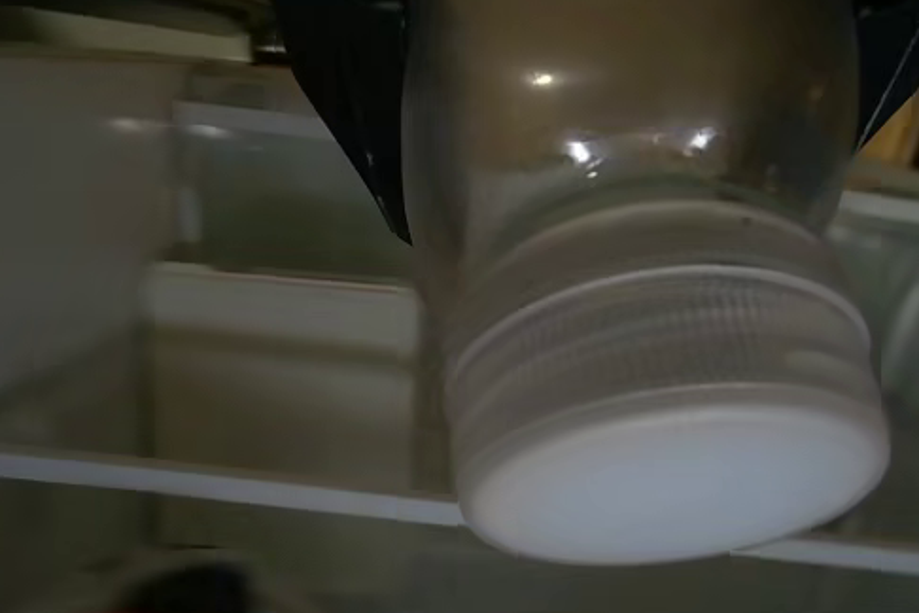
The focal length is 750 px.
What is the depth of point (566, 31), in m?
0.063
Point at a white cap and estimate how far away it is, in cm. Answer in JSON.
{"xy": [662, 394], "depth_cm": 5.7}
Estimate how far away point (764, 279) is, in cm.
6.1
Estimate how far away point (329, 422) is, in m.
0.386
